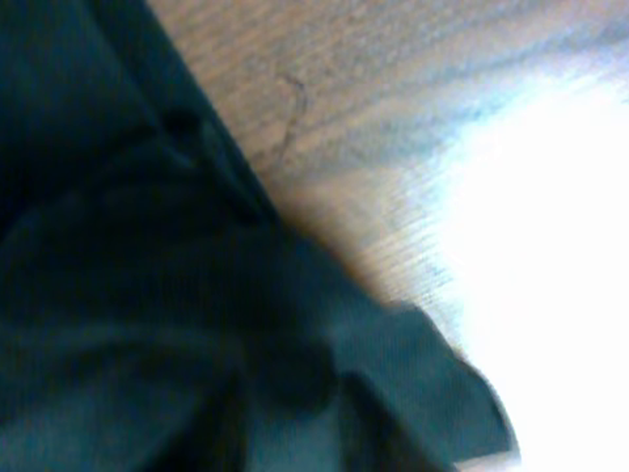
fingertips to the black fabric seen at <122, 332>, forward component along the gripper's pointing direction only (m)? approx. 0.011 meters
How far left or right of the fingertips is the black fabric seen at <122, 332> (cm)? left: 4.1 centimeters
